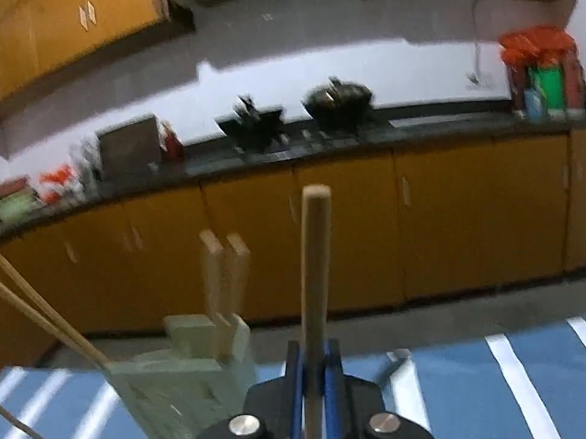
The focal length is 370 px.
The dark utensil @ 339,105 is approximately 25 centimetres in width.
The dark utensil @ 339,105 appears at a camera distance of 144 centimetres.
